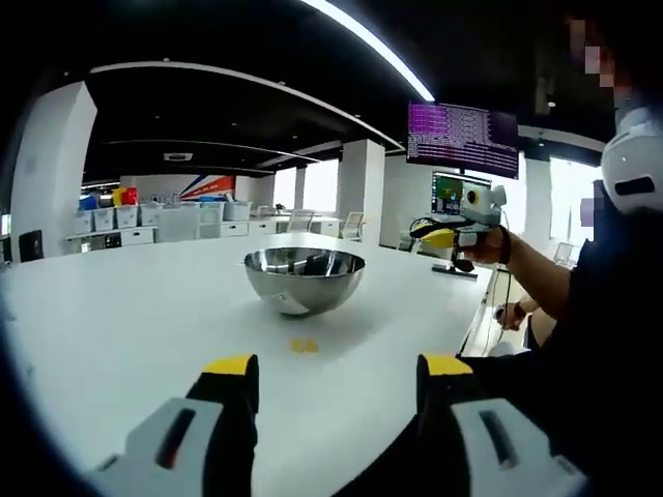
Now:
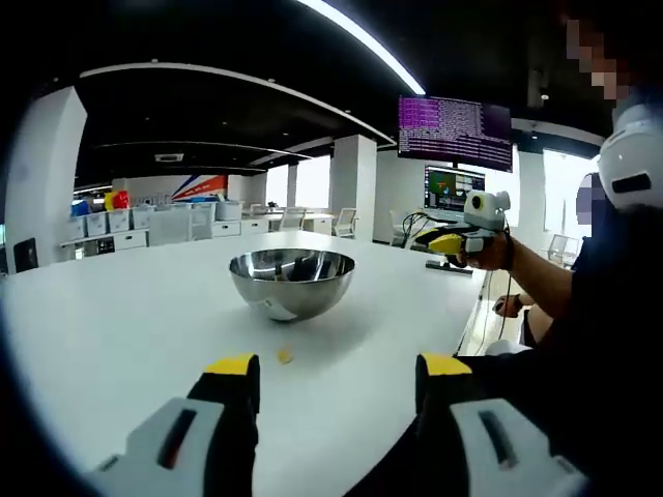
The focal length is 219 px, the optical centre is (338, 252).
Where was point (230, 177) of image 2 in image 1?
[238, 178]
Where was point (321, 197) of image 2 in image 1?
[329, 200]
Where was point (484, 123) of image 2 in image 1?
[491, 130]
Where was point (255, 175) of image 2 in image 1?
[263, 177]
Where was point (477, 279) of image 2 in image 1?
[481, 283]
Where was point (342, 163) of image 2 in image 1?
[350, 167]
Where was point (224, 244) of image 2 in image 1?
[232, 244]
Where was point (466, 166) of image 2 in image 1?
[473, 172]
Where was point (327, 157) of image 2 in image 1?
[336, 161]
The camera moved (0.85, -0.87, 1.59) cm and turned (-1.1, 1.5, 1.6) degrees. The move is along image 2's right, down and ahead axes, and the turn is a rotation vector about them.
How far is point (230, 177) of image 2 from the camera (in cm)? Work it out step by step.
Match in image 1: (238, 178)
Lens distortion: too large to triangulate
Depth by eye ~ 594.1 cm
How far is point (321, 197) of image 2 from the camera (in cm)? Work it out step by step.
Match in image 1: (329, 200)
Lens distortion: small
With the camera's turn undone = (329, 200) rotated by (1.1, -1.5, -1.6) degrees = (322, 196)
Parallax in x = 322 - 321 = 1 px, too small to triangulate
Depth by eye ~ 552.5 cm
